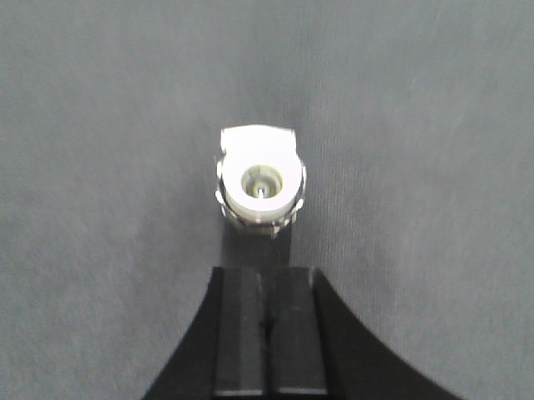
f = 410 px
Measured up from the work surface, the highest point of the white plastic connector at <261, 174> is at 9.1 centimetres.
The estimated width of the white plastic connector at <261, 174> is 4.7 centimetres.
